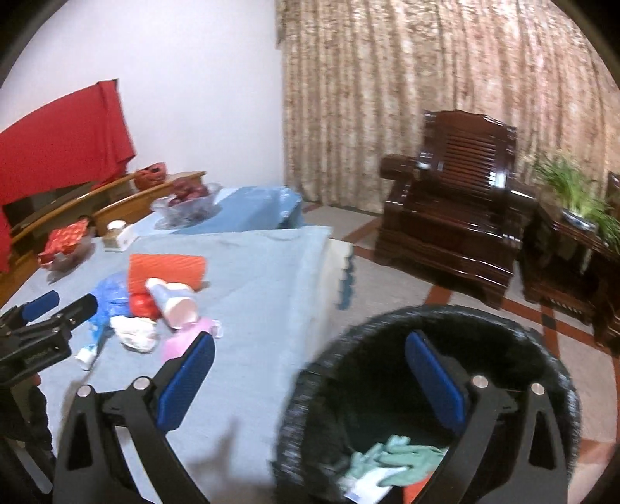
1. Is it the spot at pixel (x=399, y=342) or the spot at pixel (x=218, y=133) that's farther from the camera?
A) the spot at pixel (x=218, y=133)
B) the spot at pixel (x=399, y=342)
A
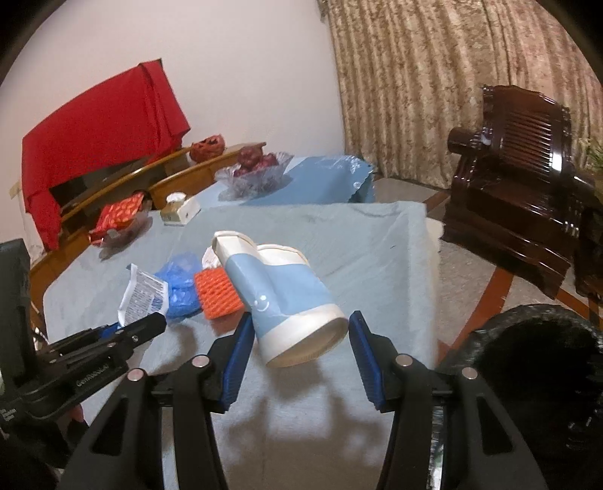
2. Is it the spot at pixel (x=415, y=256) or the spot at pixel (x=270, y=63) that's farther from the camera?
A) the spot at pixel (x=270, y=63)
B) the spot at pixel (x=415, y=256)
A
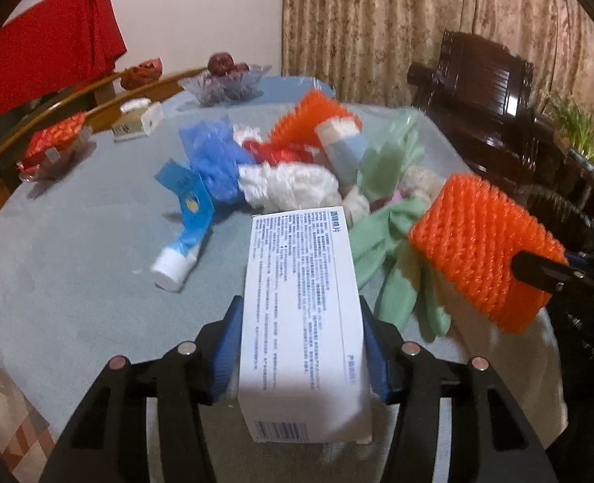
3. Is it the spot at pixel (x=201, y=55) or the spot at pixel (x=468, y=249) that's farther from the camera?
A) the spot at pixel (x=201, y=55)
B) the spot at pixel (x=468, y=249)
A
